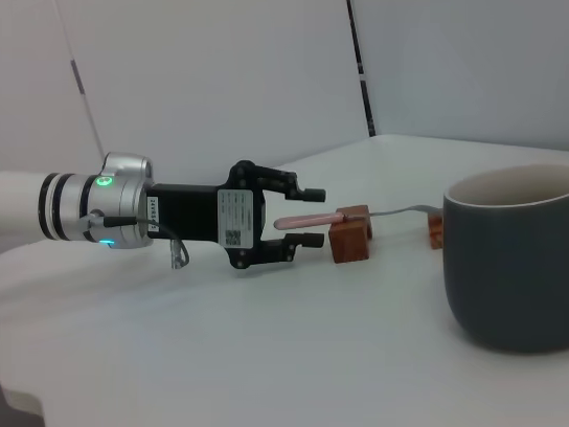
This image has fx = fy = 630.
### I want the depth gap: how far behind the surface at x=468, y=216 is the surface at x=68, y=166? Answer in inches. Just the number.
20.3

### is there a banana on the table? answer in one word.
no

### camera to the surface at x=529, y=20 distance pls
Answer in inches. Just the number.
27.3

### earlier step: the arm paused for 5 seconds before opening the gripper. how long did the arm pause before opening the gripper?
5 seconds

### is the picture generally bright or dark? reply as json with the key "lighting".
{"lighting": "bright"}

### From this vantage point, how far off is the spoon at pixel x=323, y=218? Answer in inches. Just the number.
21.1

### Can you tell if the cup at pixel x=526, y=260 is closer to the camera than the surface at x=402, y=145? (yes/no)
yes

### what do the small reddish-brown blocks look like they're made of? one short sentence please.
they look like they're made of wood.

